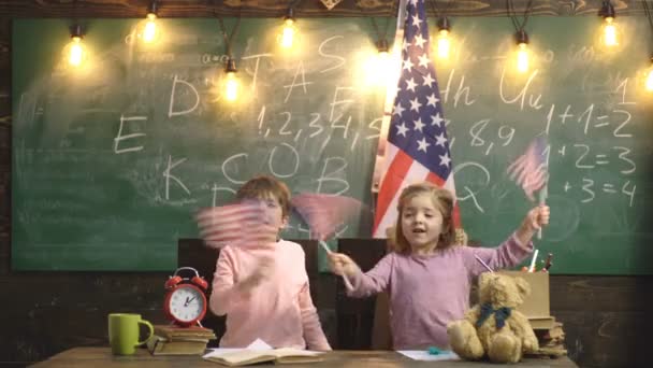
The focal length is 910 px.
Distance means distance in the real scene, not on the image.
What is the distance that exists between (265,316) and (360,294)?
49cm

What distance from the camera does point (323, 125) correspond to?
176 inches

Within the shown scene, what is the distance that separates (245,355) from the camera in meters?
2.39

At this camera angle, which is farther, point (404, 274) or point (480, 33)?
point (480, 33)

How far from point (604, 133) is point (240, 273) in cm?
206

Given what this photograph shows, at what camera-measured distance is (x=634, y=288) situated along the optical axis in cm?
441

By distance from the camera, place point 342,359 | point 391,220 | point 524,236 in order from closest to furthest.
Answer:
point 342,359, point 524,236, point 391,220

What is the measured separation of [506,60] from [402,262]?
1.59 meters

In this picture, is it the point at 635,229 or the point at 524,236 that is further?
the point at 635,229

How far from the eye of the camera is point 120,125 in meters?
4.52

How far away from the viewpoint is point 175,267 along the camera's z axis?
4.52 m

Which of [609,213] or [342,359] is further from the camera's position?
[609,213]

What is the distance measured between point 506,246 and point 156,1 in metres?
2.28

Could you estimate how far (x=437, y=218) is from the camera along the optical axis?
3.20 m

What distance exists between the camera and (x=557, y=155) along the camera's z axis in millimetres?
4430

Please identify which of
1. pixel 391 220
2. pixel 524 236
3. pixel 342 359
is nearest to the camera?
pixel 342 359

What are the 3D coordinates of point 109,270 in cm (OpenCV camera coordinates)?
(-107, 43, 452)

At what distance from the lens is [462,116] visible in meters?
4.43

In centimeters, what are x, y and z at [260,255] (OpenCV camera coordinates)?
(-25, 27, 343)

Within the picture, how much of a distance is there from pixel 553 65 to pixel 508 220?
2.57ft

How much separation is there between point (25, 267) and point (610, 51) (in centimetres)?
305

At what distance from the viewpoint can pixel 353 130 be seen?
4.45 meters

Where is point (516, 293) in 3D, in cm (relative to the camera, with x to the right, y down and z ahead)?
(50, 29, 244)
